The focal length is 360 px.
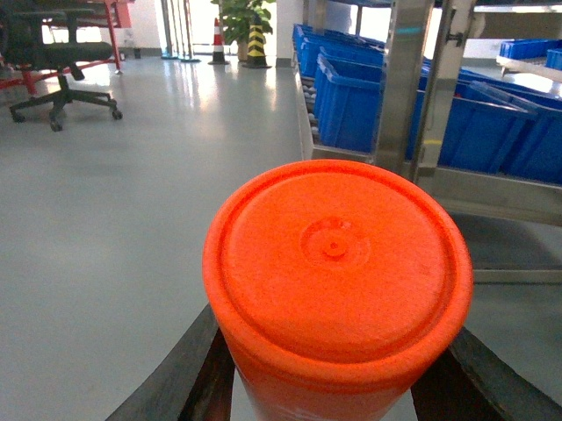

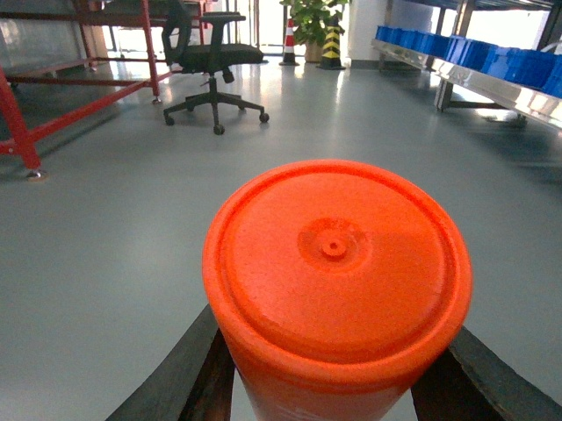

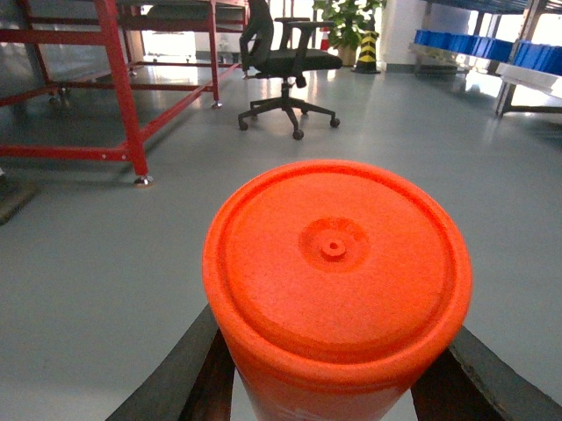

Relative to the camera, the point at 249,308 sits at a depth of 6 cm.
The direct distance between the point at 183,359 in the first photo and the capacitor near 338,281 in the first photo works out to 3 cm.
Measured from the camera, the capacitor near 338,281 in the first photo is 6 cm away.
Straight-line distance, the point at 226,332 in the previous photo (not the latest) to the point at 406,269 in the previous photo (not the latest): 3 cm.
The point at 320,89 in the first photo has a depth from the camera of 100 cm.
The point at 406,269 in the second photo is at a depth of 6 cm.
